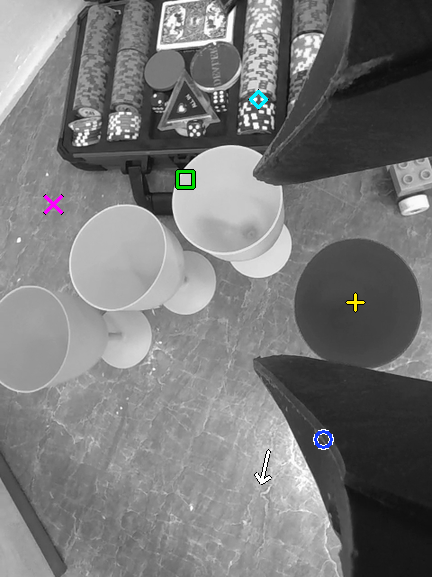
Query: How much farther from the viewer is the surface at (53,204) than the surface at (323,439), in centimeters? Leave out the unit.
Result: 43.5
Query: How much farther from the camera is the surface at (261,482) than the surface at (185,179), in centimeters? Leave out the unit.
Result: 12.1
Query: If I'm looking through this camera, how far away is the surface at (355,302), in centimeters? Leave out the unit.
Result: 28.5
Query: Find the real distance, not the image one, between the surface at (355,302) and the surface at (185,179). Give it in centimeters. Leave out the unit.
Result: 15.8
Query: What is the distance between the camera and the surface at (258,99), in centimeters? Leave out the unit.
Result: 38.8
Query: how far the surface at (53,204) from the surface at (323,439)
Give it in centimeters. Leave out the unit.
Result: 51.9
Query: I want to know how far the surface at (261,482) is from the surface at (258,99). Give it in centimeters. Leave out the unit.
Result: 39.5
